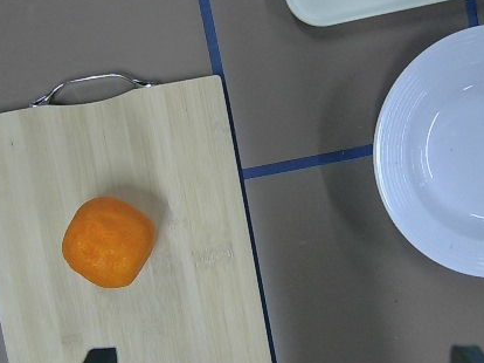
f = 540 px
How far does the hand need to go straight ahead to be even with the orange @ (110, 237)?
Roughly 27.3 cm.
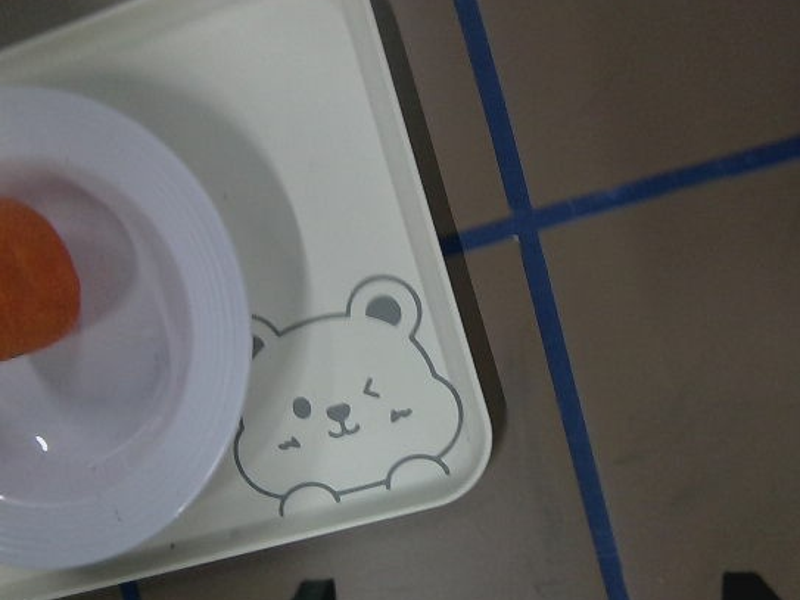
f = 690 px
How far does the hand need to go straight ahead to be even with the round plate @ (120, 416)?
Roughly 18.2 cm.
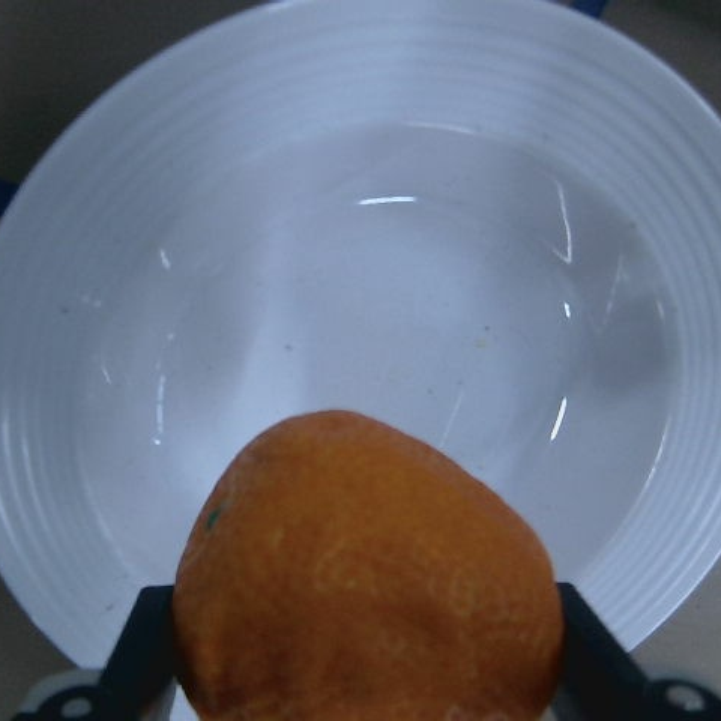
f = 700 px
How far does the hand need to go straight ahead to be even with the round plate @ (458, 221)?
Roughly 3.4 cm.
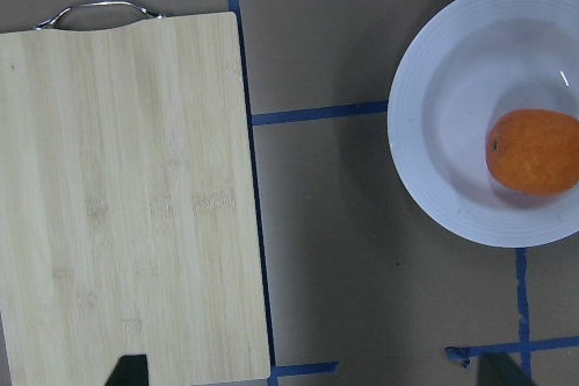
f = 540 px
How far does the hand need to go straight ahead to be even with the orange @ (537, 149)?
Roughly 26.9 cm.
